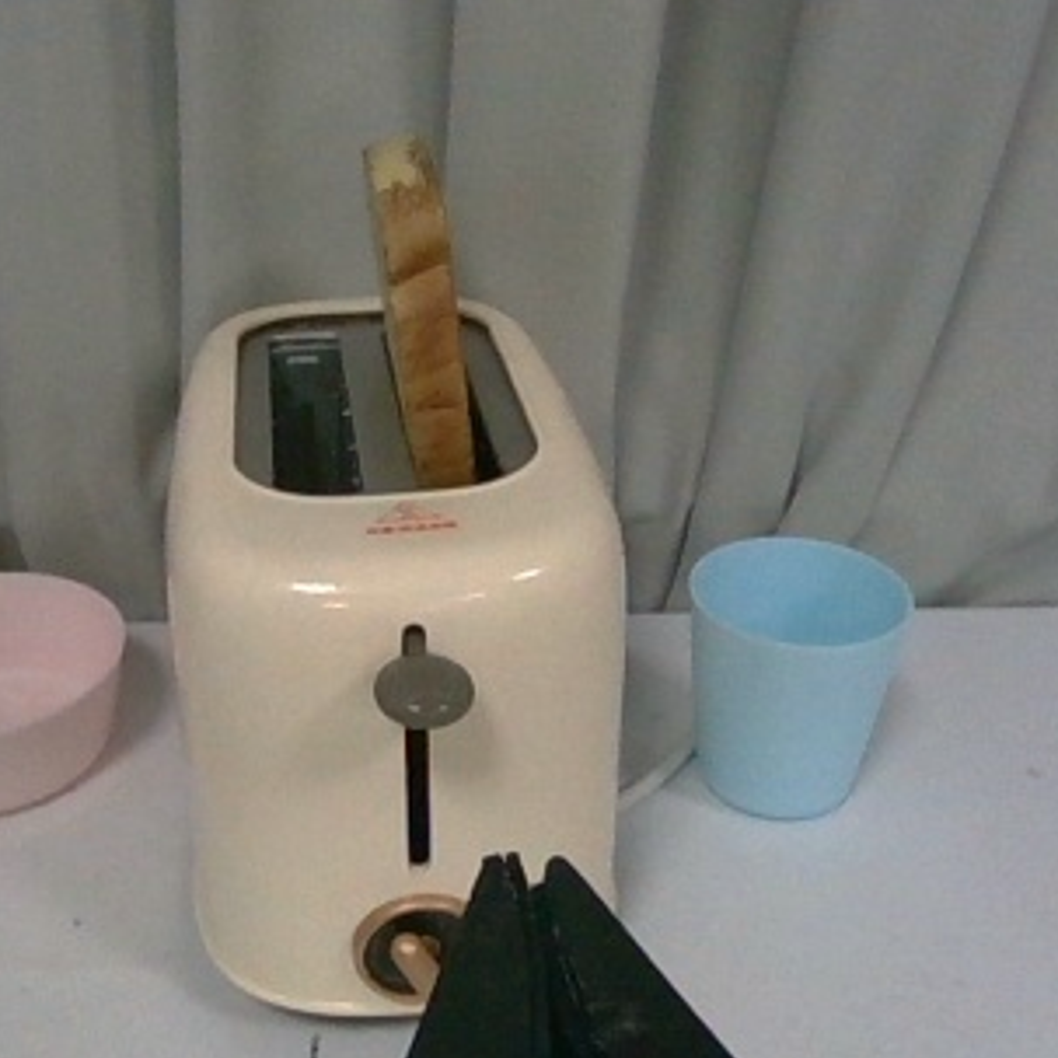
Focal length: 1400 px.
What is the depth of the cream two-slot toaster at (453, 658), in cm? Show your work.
Real size ≈ 12.3 cm
Edge pixels: (176, 658), (623, 658)
Size in the image = 623 − 176 = 447 px
Depth = focal length × real size ÷ size in the image = 1400 × 12.3 ÷ 447 = 38.5 cm
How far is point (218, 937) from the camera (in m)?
0.429
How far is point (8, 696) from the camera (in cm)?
59.0
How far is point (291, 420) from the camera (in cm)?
46.2
